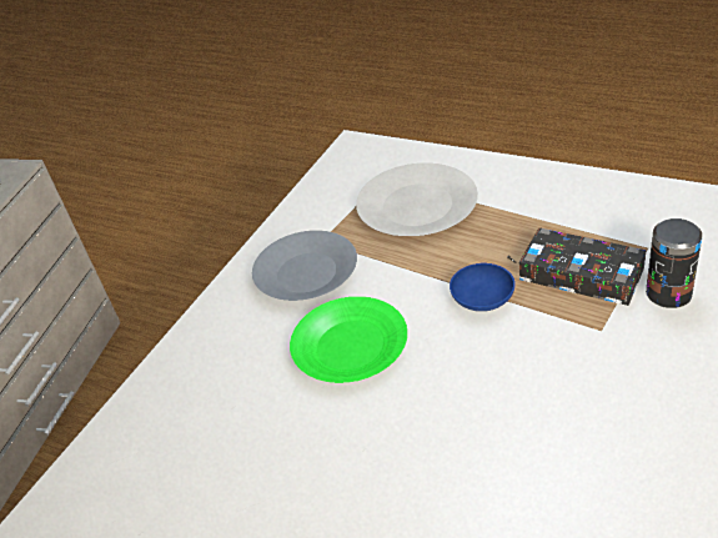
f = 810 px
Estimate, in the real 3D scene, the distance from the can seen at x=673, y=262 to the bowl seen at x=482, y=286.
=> Approximately 0.29 metres
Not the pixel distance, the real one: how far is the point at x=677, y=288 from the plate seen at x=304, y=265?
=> Approximately 0.59 metres
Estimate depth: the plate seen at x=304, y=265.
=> Approximately 1.36 metres
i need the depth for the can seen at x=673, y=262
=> Approximately 1.11 metres
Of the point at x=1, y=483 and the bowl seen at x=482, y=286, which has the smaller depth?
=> The bowl seen at x=482, y=286
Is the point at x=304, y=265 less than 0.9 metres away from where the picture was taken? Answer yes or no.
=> No
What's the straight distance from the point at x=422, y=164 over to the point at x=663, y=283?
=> Approximately 0.53 metres
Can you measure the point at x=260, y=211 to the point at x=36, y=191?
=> Approximately 0.83 metres
